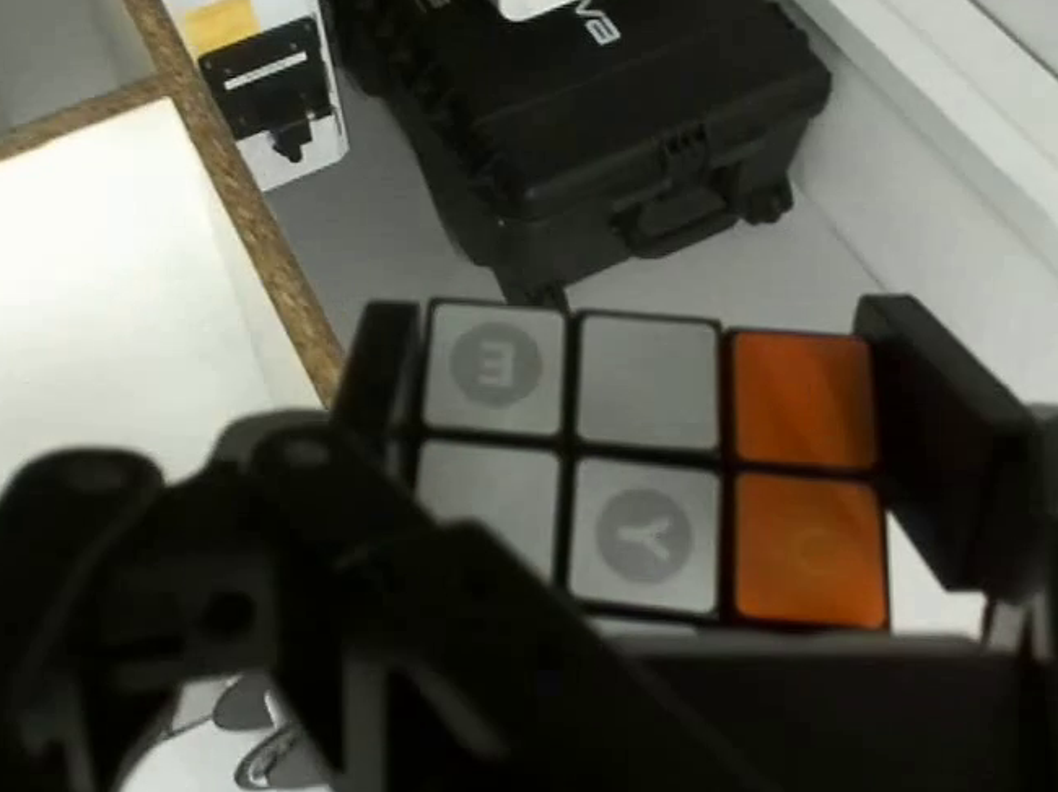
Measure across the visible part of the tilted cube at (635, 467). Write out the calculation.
Real size ≈ 5.8 cm
Endpoints: (414, 452), (872, 485)
Apparent size = √((872 - 414)² + (485 - 452)²) = 459 px
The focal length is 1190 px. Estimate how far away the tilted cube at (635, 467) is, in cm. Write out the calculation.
Depth = focal length × real size / apparent size = 1190 × 5.8 / 459 = 15.0 cm
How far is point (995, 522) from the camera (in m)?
0.131
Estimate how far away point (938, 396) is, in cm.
14.4
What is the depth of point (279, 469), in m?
0.118
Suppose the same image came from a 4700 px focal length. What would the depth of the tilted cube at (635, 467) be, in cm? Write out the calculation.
Depth = focal length × real size / apparent size = 4700 × 5.8 / 459 = 59.4 cm
